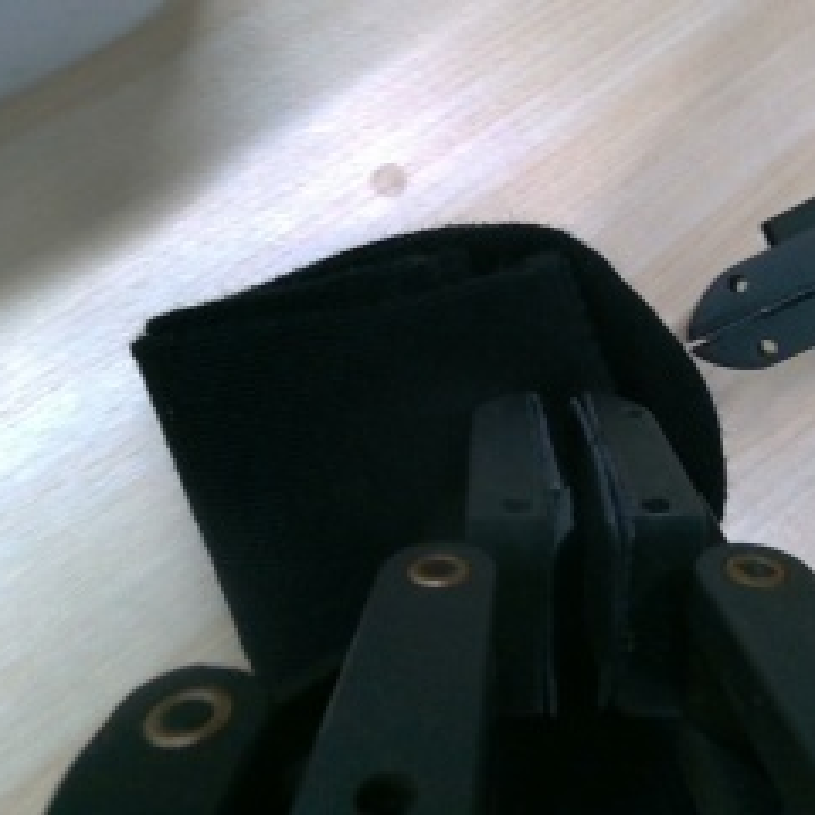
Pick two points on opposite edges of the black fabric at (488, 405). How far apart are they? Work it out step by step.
Actual span ≈ 7.5 cm
Edges: (195, 515), (675, 336)
Span in pixels = √((675 − 195)² + (515 − 336)²) = 512 px
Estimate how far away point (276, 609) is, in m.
0.096
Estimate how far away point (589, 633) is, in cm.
8.3
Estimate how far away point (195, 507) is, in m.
0.093
